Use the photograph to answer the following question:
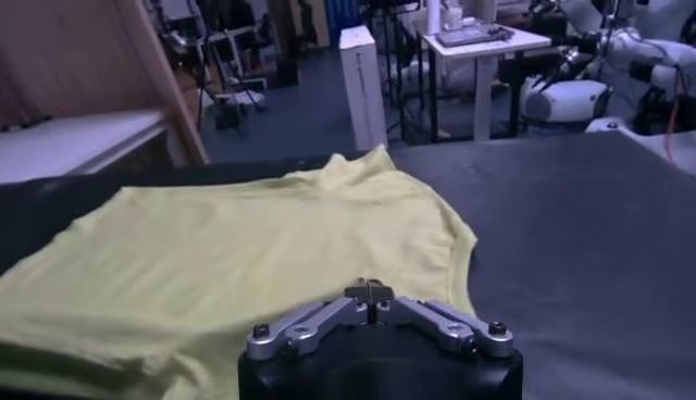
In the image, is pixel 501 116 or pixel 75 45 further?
pixel 501 116

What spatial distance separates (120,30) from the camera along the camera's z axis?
138.1 centimetres

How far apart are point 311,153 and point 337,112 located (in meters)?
0.925

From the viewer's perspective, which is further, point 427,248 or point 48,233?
point 48,233

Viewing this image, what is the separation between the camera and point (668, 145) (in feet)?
4.921

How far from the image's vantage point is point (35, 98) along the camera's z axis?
1491 mm

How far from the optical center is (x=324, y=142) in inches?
114.53

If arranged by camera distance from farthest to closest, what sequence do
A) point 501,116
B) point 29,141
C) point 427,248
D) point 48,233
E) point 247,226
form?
point 501,116 > point 29,141 > point 48,233 > point 247,226 > point 427,248

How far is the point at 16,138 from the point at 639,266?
64.79 inches

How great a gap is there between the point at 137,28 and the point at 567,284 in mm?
1421

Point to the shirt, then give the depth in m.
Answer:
(250, 250), 0.431 m

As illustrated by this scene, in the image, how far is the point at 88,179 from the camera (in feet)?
2.385

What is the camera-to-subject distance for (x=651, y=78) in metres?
1.499

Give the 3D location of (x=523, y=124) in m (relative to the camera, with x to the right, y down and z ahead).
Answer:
(1.243, -0.581, 2.544)

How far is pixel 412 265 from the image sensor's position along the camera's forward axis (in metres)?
0.369

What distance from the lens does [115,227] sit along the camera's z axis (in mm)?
531

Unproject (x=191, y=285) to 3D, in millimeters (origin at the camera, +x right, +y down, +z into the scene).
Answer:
(-173, 87, 392)

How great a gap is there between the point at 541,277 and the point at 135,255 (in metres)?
0.472
